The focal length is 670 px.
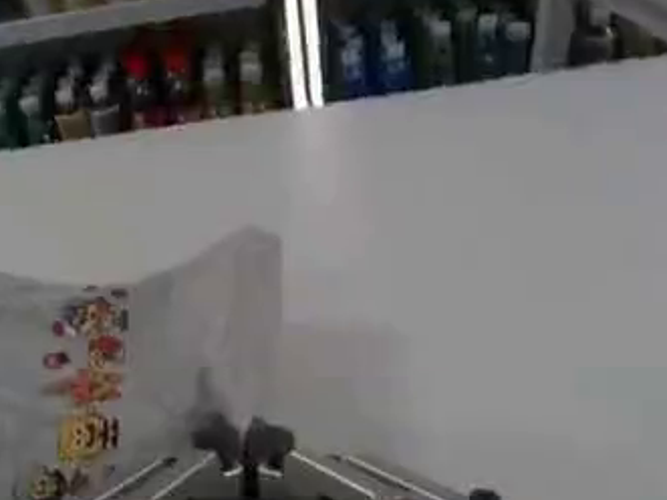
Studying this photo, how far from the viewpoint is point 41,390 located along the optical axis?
27.2 centimetres

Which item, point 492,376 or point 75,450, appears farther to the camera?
point 492,376

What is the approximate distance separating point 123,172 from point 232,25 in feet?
3.250

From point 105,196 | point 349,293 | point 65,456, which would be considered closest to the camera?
point 65,456

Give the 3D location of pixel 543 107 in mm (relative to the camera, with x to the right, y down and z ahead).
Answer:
(138, -95, 484)

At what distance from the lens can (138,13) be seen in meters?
1.145

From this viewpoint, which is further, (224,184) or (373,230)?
(224,184)

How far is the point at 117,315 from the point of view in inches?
12.04

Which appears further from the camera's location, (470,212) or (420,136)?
(420,136)

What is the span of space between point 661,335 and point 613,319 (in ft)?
0.062

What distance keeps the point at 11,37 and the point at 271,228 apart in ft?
3.269

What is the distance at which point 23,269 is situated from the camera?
1.183 ft

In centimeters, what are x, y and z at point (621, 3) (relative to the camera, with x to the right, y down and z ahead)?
(32.1, -27.8, 83.7)

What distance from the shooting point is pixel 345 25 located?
1.374 m

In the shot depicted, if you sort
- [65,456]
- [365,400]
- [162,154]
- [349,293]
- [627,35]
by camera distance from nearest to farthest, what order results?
[65,456] < [365,400] < [349,293] < [162,154] < [627,35]

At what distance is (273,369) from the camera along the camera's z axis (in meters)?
0.284

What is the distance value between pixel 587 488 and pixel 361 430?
3.08 inches

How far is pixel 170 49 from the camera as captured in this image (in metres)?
1.274

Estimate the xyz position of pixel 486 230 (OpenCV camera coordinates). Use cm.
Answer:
(7.8, -0.9, 36.5)

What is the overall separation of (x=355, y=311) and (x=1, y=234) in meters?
0.236

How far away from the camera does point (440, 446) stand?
24.9cm

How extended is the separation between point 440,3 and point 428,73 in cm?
19.4

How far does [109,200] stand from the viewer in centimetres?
42.0
